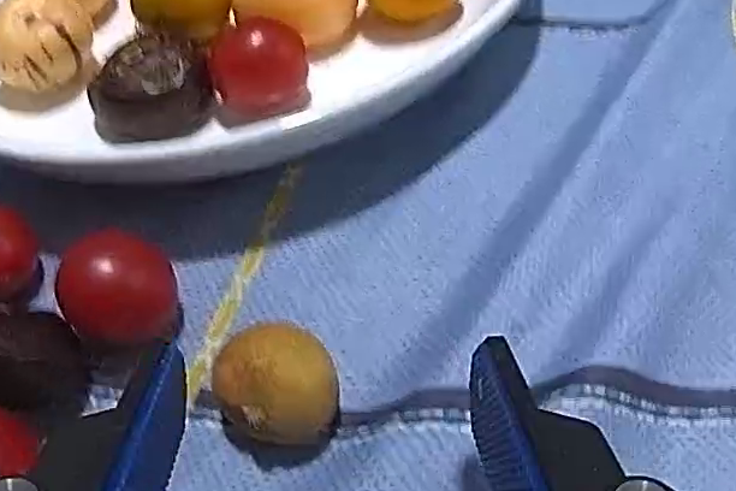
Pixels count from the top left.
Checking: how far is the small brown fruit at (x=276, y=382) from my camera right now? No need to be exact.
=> 0.15m
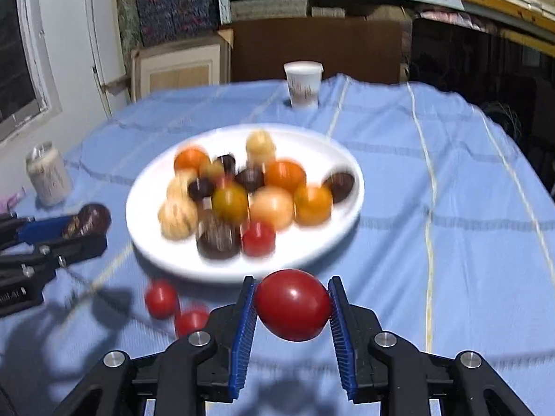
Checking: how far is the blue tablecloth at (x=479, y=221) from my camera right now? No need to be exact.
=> 0.28m
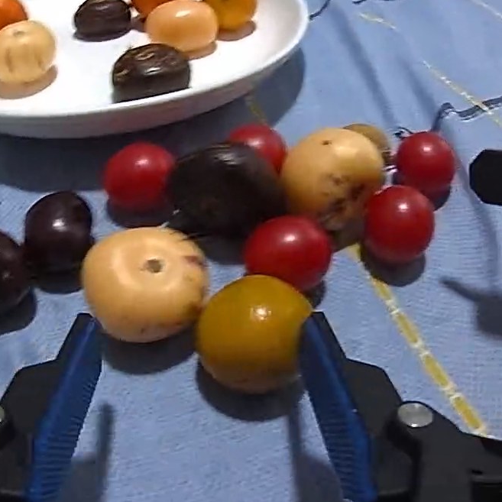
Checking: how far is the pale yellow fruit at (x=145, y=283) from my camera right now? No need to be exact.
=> 0.14m
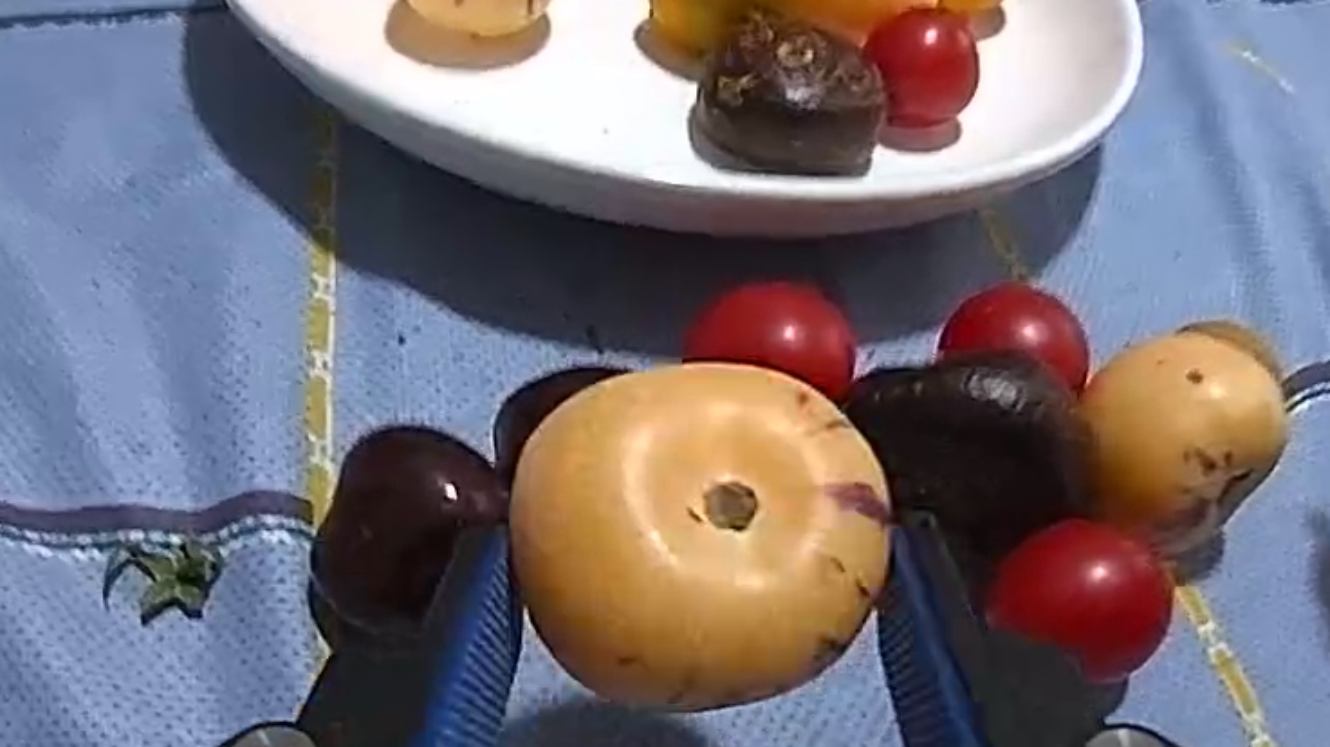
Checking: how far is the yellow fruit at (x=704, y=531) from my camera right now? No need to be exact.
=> 0.11m
